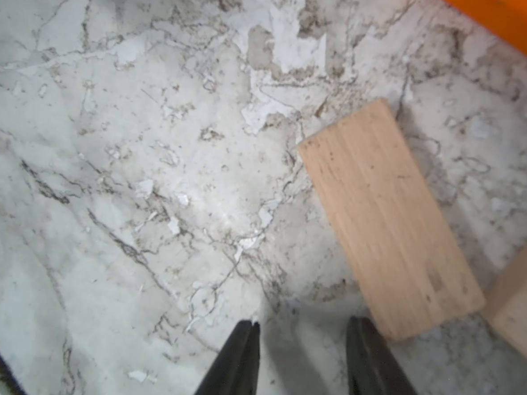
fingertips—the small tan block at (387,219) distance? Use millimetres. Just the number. 48
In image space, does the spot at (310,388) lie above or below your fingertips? below
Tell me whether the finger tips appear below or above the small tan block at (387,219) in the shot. below
